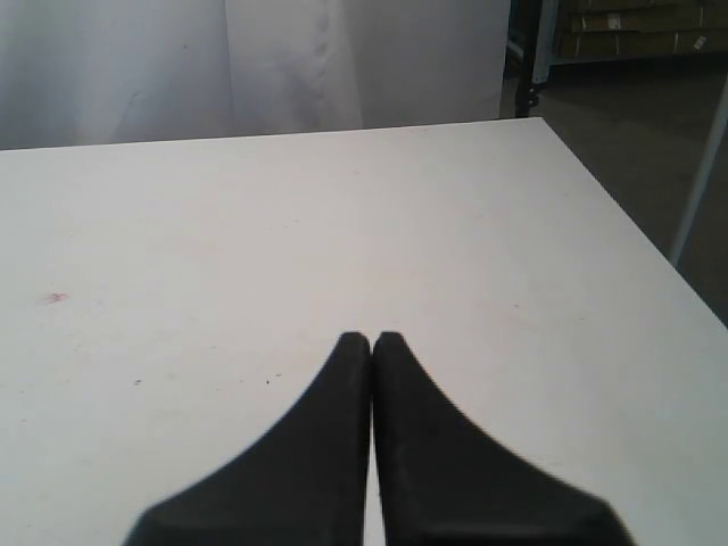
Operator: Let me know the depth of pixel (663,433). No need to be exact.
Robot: About 312 millimeters.
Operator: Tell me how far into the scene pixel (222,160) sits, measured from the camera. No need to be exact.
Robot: About 627 millimeters.
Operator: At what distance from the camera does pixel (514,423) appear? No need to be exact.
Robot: About 320 millimeters.
